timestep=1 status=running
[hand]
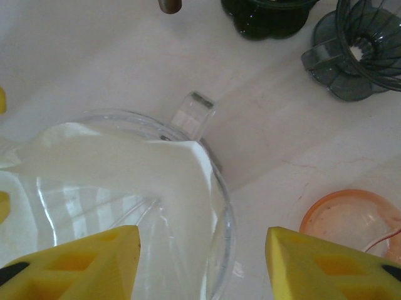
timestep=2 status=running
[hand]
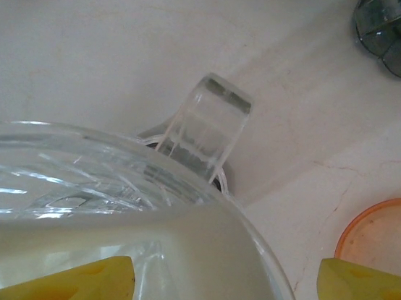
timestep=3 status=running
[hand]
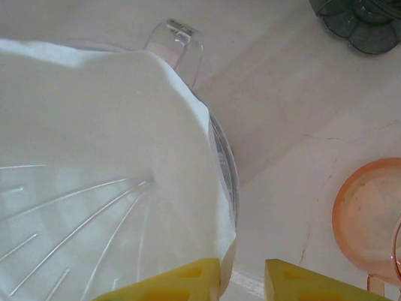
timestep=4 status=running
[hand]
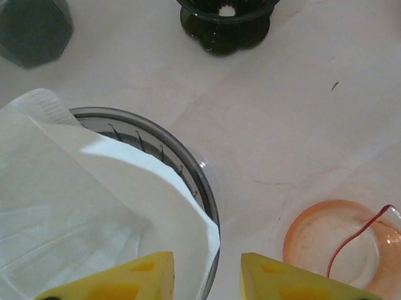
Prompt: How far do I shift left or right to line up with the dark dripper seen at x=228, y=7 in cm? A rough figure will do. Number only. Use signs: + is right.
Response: 2

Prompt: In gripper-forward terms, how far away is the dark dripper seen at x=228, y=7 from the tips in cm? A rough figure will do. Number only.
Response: 28

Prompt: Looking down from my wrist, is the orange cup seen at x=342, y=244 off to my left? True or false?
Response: False.

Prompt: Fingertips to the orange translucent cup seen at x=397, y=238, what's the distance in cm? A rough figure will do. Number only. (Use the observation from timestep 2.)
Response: 20

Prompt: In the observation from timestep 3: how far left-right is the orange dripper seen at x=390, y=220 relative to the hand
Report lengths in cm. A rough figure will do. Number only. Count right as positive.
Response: 13

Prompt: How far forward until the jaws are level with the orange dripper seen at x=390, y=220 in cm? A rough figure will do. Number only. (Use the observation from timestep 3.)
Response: 15

